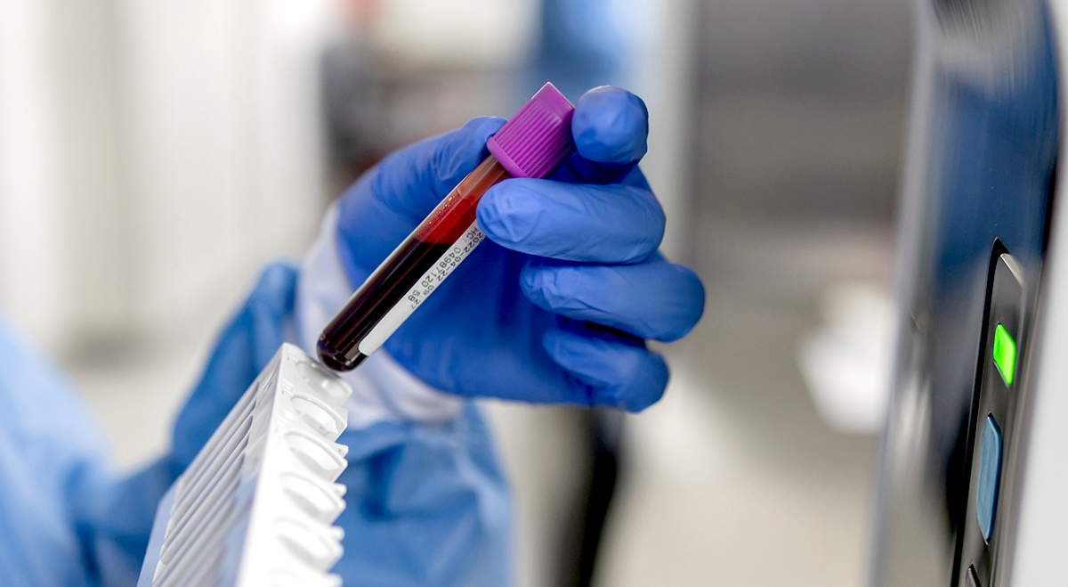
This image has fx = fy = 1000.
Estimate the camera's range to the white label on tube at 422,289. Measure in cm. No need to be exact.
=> It's 27 cm away.
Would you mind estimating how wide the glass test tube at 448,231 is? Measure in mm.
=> Just about 15 mm.
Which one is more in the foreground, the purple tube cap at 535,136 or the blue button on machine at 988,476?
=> The blue button on machine, it seems.
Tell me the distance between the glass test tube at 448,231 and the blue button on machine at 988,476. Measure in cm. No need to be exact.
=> They're about 15 cm apart.
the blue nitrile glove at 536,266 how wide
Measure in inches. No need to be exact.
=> It's about 4 in across.
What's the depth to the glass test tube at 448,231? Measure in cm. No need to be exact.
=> Maybe 28 cm.
